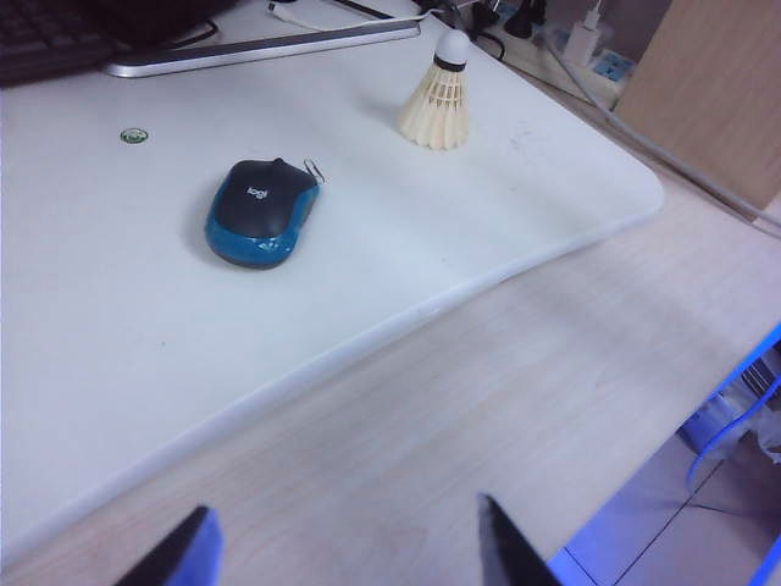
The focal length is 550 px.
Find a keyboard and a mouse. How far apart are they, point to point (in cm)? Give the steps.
Keyboard: pixel (50, 39), depth ≈ 40.7 cm
Mouse: pixel (264, 200), depth ≈ 33.0 cm
Difference across the image ≈ 22.0 cm
Depth difference = 40.7 - 33.0 = 7.7 cm
Total distance = √(difference across the image² + depth difference²) = √(22.0² + 7.7²) = 23.3 cm
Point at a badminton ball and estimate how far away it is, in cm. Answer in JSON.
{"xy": [432, 119], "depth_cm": 45.1}
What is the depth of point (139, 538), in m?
0.286
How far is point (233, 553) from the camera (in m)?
0.291
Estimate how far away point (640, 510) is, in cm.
120.2
